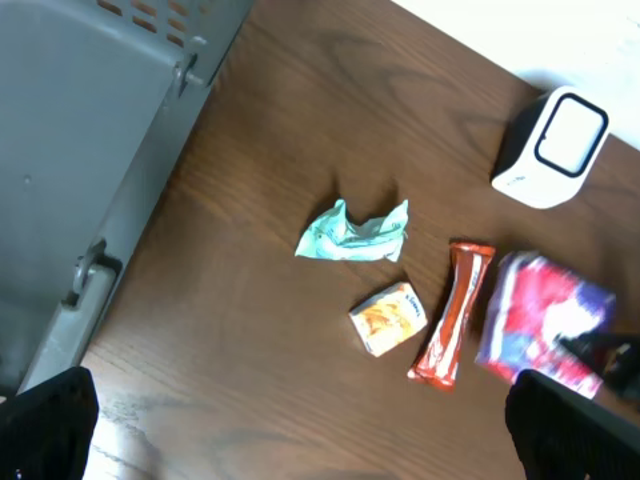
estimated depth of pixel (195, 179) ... 0.462 m.
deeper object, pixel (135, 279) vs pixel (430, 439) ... Pixel (430, 439).
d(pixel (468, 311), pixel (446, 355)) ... 0.057 m.
